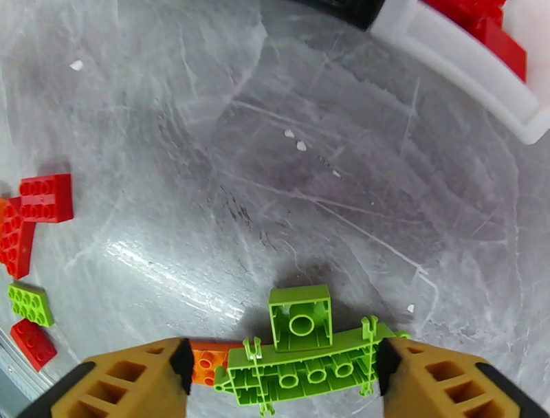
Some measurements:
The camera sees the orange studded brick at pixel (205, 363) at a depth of 16.1 cm.
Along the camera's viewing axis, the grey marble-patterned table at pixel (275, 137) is 15.2 cm out.
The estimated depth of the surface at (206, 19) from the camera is 14.2 cm.
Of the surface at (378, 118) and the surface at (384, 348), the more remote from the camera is the surface at (378, 118).
